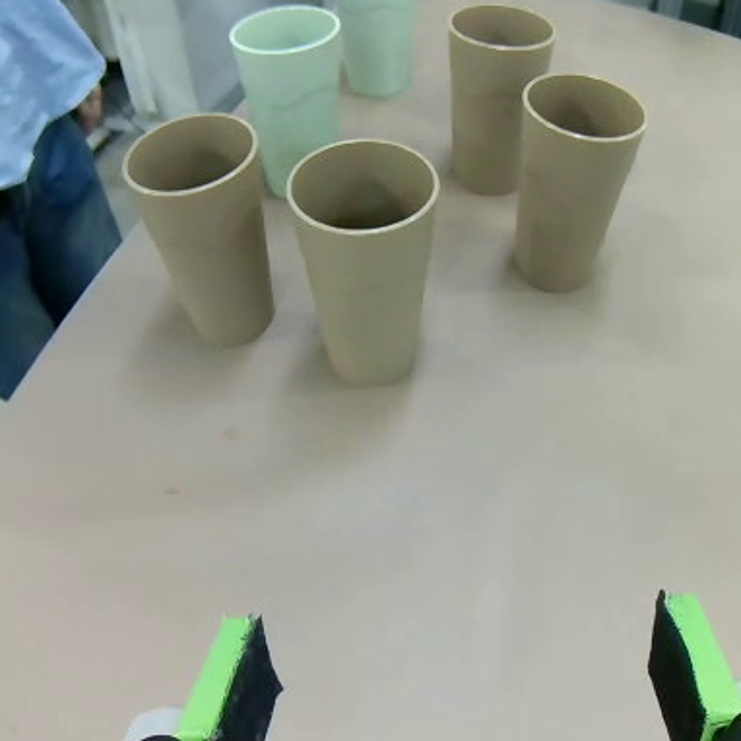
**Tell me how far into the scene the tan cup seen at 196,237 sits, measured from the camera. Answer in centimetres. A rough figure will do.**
~42 centimetres

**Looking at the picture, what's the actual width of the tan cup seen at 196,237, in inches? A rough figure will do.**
~3 inches

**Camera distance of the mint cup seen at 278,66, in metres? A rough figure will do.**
~0.49 metres

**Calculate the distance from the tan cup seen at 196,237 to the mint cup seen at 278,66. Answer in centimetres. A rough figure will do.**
~17 centimetres

